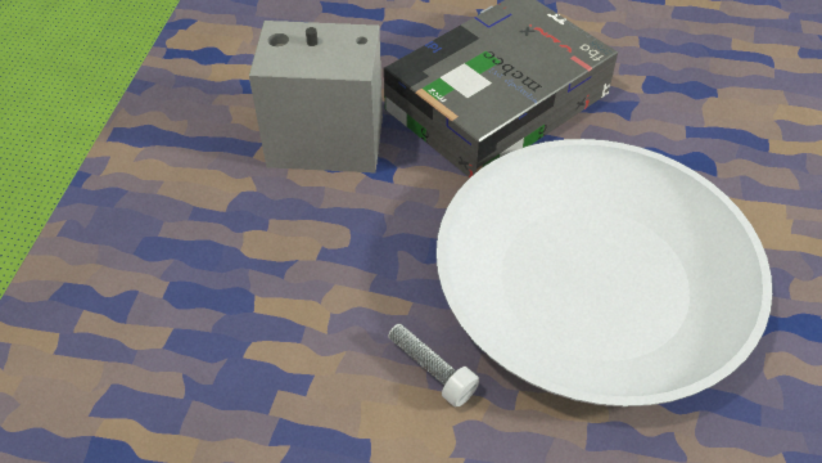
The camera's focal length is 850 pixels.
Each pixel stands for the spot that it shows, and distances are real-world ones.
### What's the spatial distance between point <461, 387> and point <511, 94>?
19.6 centimetres

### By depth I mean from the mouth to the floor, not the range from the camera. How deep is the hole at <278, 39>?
0.8 centimetres

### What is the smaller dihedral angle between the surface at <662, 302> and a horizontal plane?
0 degrees

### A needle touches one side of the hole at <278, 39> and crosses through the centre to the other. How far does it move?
1.2 centimetres

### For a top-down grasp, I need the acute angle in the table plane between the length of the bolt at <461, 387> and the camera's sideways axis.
45 degrees

